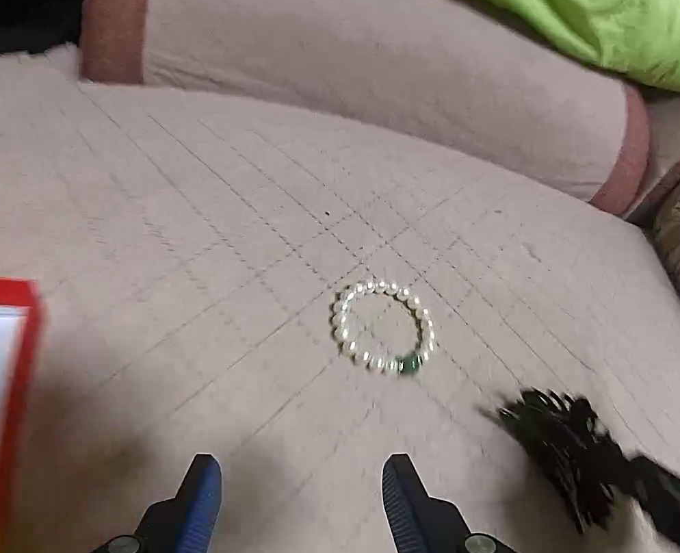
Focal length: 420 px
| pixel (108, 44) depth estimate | 37.4 cm. |
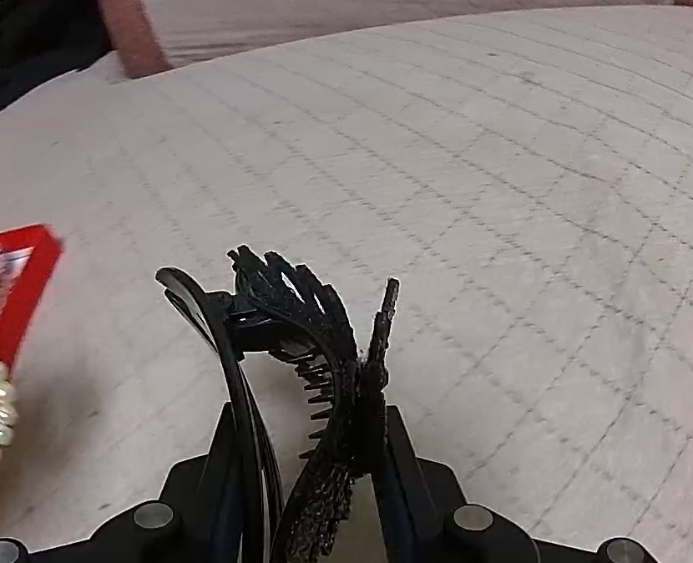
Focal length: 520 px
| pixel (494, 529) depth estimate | 7.5 cm. |
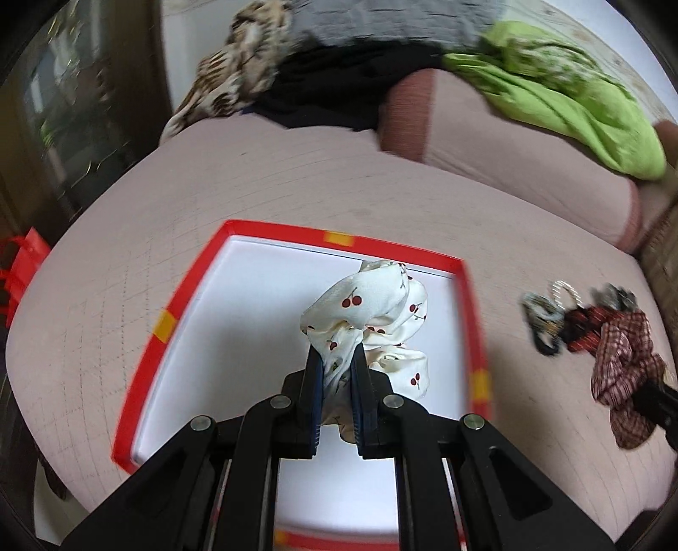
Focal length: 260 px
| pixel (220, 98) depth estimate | 49.1 cm. |
